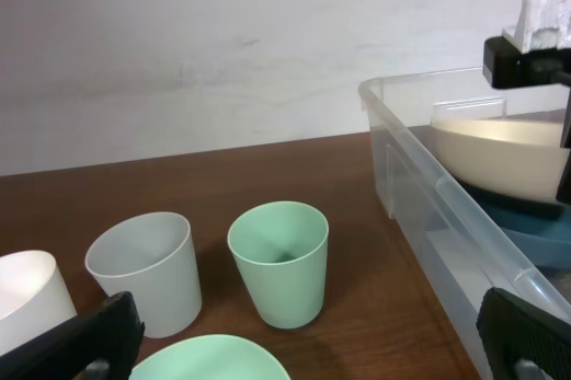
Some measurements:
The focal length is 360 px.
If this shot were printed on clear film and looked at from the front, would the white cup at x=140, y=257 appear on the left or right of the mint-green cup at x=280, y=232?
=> left
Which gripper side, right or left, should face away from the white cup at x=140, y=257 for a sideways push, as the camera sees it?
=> right
